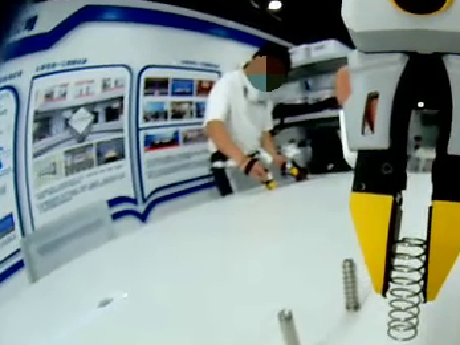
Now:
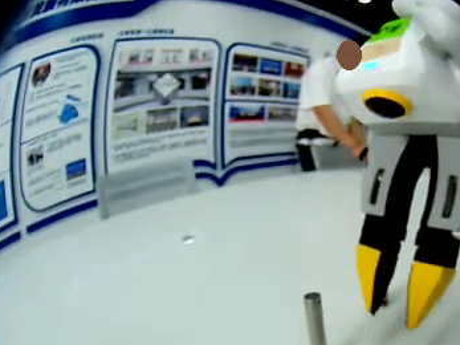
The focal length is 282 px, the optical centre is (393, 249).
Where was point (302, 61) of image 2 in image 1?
[214, 77]
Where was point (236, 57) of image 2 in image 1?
[147, 81]
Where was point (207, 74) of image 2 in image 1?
[120, 104]
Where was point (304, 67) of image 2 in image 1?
[215, 83]
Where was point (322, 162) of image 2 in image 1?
[238, 184]
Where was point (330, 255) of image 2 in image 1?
[243, 303]
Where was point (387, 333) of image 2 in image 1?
out of view
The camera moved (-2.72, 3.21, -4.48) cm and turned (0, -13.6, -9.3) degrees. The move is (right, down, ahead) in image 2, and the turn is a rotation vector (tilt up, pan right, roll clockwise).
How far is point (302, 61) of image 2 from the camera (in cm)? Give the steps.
Match in image 1: (214, 77)
Lens distortion: too large to triangulate
Depth: about 222.4 cm
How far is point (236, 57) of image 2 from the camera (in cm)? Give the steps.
Match in image 1: (147, 81)
Lens distortion: too large to triangulate
Depth: about 163.5 cm
